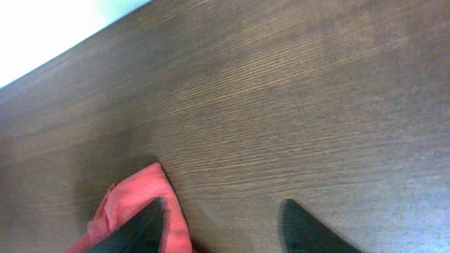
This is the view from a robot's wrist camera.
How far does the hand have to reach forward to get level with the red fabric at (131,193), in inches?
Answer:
5.7
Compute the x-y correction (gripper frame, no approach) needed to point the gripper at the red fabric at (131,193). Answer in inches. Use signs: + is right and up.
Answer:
[-4.4, -4.7]
